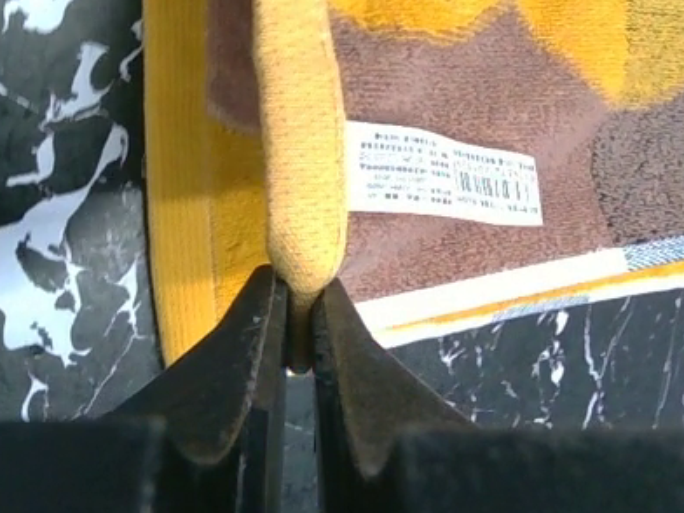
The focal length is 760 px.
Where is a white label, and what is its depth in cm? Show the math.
Pixel: (417, 175)
Edges: (439, 215), (447, 139)
Span in pixels = √((447 − 439)² + (215 − 139)²) = 76 px
True span ≈ 2.0 cm
Distance from the camera = focal length × true span ÷ span in pixels = 760 × 2.0 ÷ 76 = 20.0 cm
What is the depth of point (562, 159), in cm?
22.2
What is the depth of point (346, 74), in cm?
18.0
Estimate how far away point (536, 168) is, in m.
0.216
